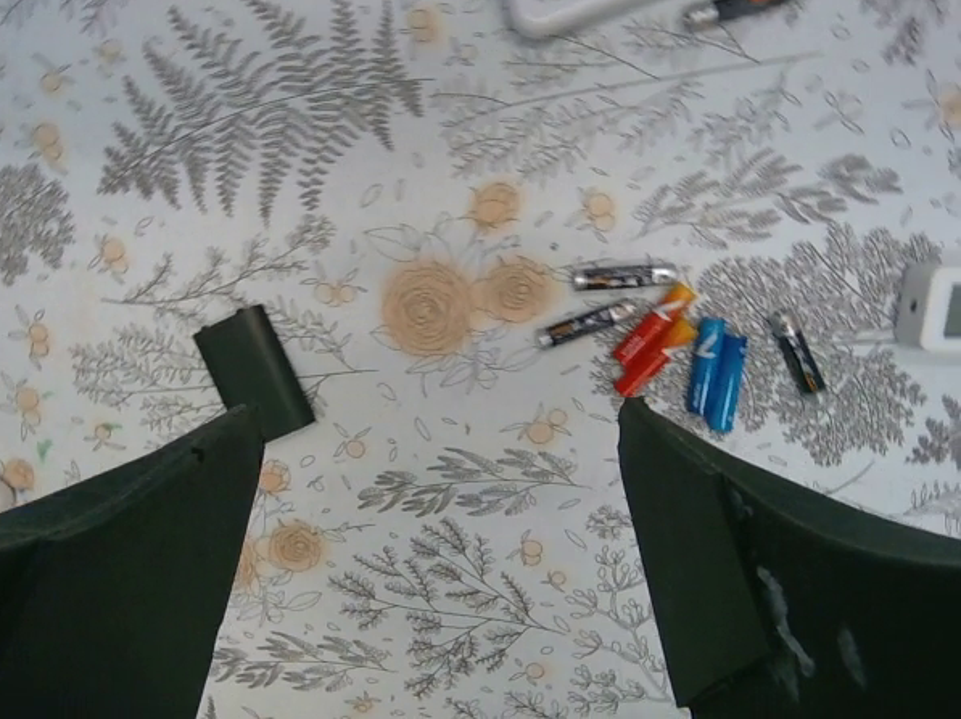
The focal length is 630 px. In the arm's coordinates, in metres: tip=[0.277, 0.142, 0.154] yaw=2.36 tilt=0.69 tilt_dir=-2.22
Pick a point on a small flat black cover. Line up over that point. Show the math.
Small flat black cover: pixel (255, 367)
Spot straight below the gripper: (479, 324)
Offset right in the picture ≈ -0.105 m
Offset up in the picture ≈ -0.021 m
Picture right, in the arm's axes = (cos(yaw), sin(yaw)) = (cos(2.36), sin(2.36)) = (-0.710, 0.704)
Picture up, in the arm's axes = (-sin(yaw), cos(yaw)) = (-0.704, -0.710)
Move = offset right · picture right + offset up · picture up = -0.105 · (-0.710, 0.704) + (-0.021) · (-0.704, -0.710) = (0.089, -0.059) m
Goal = tip + move = (0.277, 0.142) + (0.089, -0.059) = (0.366, 0.083) m
Length of the move = √(0.089² + (-0.059)²) = 0.107 m
Lined up before the move (within 0.02 m)? 0.107 ≥ 0.02, so no
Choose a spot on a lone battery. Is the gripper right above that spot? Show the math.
Lone battery: pixel (742, 5)
Spot straight below the gripper: (479, 324)
Offset right in the picture ≈ 0.103 m
Offset up in the picture ≈ 0.132 m
Picture right, in the arm's axes = (cos(yaw), sin(yaw)) = (cos(2.36), sin(2.36)) = (-0.710, 0.704)
Picture up, in the arm's axes = (-sin(yaw), cos(yaw)) = (-0.704, -0.710)
Move = offset right · picture right + offset up · picture up = 0.103 · (-0.710, 0.704) + 0.132 · (-0.704, -0.710) = (-0.166, -0.021) m
Goal = tip + move = (0.277, 0.142) + (-0.166, -0.021) = (0.111, 0.121) m
Length of the move = √((-0.166)² + (-0.021)²) = 0.167 m
Lined up (within 0.02 m)? 0.167 ≥ 0.02, so no
